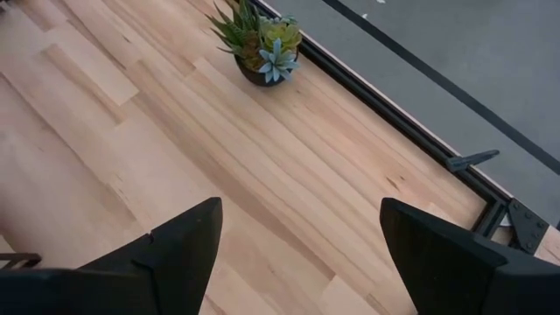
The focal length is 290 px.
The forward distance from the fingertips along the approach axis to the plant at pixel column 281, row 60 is 340 mm.
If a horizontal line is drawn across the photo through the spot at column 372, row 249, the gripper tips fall above it.
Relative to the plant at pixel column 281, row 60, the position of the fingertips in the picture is lower.
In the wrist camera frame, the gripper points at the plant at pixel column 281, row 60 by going up.
